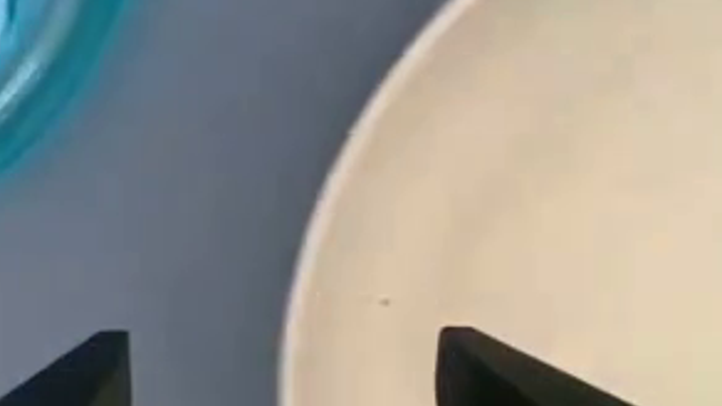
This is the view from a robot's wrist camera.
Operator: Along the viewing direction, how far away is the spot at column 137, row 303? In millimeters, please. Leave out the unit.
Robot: 176
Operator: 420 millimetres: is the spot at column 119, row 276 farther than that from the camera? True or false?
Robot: false
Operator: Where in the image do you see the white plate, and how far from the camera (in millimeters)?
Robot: column 668, row 248, 183 millimetres
